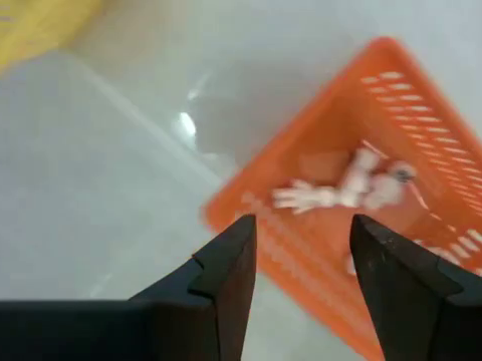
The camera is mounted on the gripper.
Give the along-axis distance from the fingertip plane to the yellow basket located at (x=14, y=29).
0.040 m
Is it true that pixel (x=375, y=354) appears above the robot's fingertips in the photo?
No
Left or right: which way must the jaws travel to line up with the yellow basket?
Left
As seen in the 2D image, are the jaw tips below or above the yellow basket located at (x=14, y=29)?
Below
